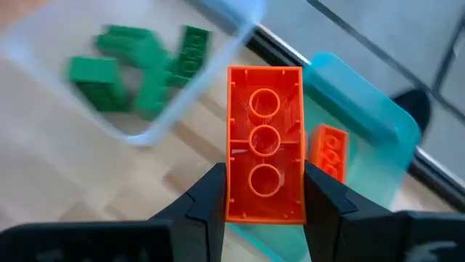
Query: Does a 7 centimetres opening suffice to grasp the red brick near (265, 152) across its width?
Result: Yep.
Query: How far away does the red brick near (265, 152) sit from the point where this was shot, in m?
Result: ~0.099 metres.
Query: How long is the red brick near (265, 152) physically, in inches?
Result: ~2.5 inches.
